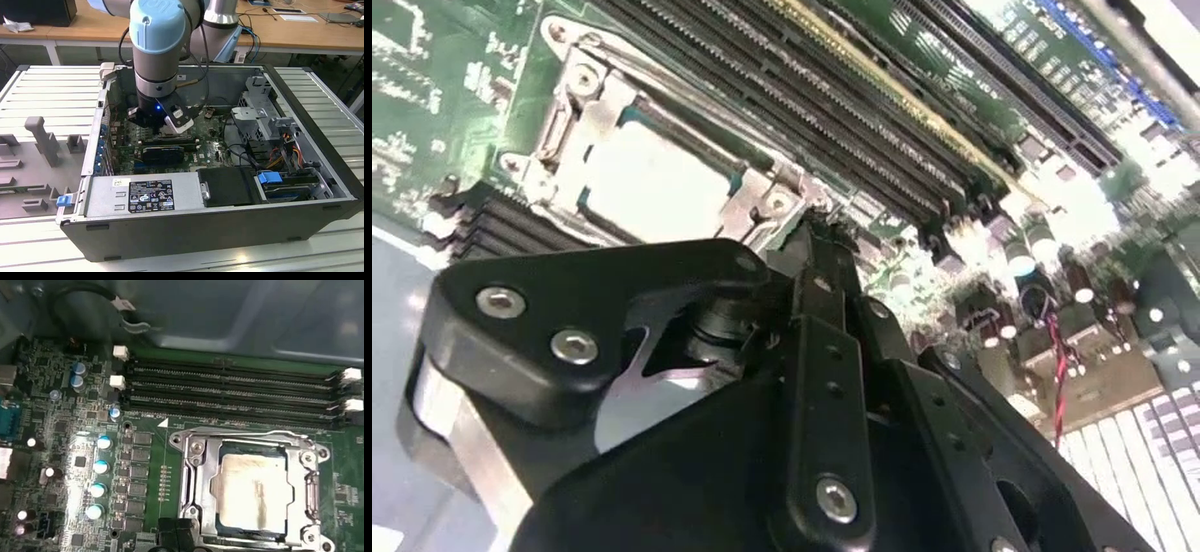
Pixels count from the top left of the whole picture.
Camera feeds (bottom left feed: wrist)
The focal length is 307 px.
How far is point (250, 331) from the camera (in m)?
0.18
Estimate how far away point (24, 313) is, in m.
0.16
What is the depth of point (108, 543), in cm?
17.9
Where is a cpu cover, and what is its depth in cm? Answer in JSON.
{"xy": [196, 481], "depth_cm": 18.4}
